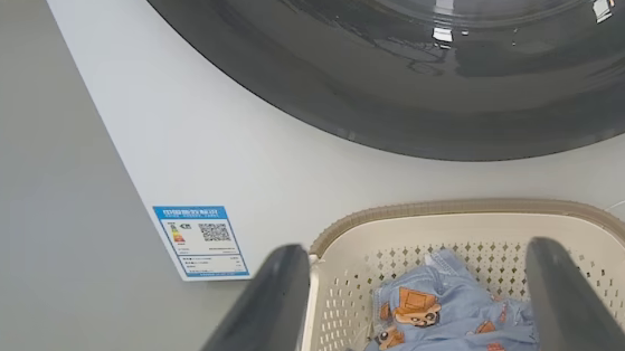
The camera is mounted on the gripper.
whether the blue label near 199,240 is farther from the viewer than the spot at pixel 47,259 -> No
does the spot at pixel 325,322 exceed 80 cm in distance from the camera -> No
need distance the blue label near 199,240 to the spot at pixel 361,111
Tell me briefly. -> My estimate is 24.1 cm.
The spot at pixel 47,259 from the spot at pixel 325,322, distance? Tell me briefly. -> My estimate is 36.9 cm.
From this vantage point, how far off is the spot at pixel 589,3? Tell me briefly. -> Approximately 34.6 cm.
camera to the spot at pixel 280,231 distance pls
Tell me briefly. -> Roughly 53.8 cm from the viewpoint.
Okay, how far behind the spot at pixel 361,111 does the spot at pixel 504,303 sit? Tell me briefly. -> Around 8.4 cm deeper.
